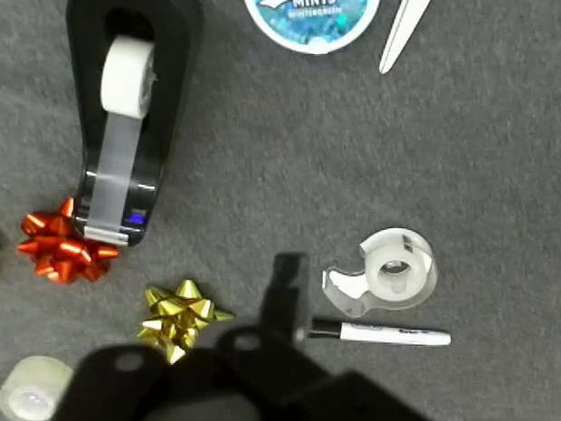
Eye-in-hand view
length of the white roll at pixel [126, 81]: 4.1cm
